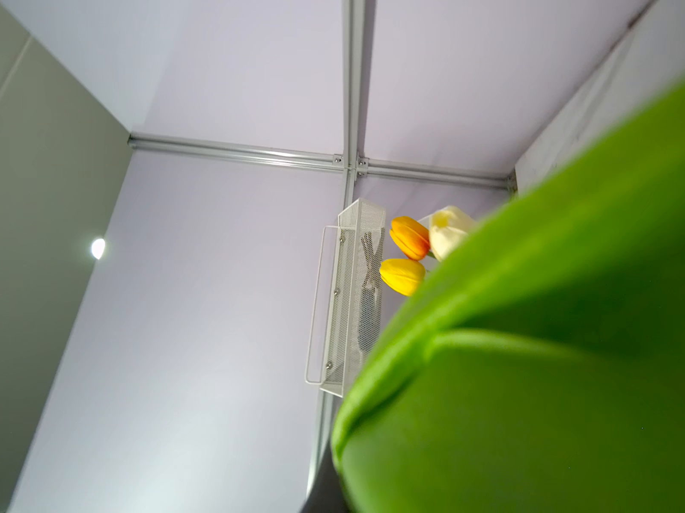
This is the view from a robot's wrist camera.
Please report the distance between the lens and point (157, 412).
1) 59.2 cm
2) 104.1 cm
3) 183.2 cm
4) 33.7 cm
1)
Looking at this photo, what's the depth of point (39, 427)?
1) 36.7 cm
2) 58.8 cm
2)
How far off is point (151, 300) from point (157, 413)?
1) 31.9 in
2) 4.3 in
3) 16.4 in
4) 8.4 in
4)
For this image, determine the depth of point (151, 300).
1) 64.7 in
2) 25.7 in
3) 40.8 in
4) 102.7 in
2)
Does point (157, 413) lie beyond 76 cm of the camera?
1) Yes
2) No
2)
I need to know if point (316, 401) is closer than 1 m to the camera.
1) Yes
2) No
1)
